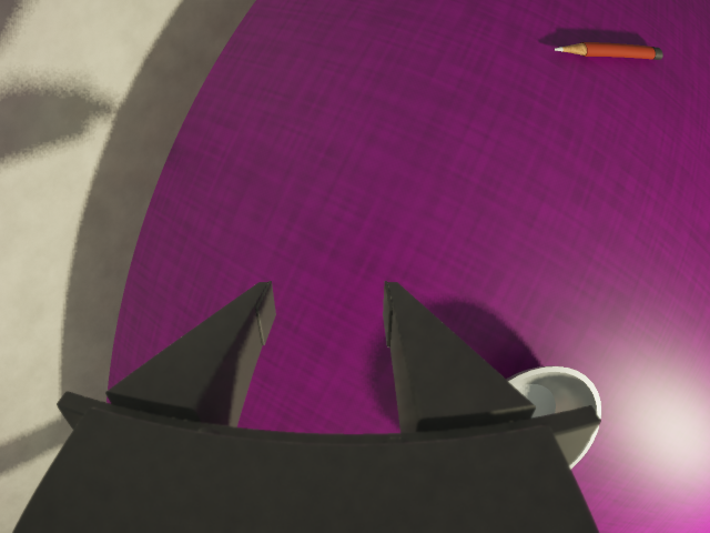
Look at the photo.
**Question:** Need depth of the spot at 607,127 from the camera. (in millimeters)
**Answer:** 156 mm

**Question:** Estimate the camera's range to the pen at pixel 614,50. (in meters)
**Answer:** 0.140 m

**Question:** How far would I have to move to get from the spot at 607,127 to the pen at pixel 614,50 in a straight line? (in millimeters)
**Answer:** 61 mm

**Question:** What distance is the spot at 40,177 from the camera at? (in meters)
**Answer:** 0.242 m

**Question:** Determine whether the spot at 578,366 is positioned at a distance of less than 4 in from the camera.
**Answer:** Nope

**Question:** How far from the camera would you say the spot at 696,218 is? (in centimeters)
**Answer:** 14.4 cm

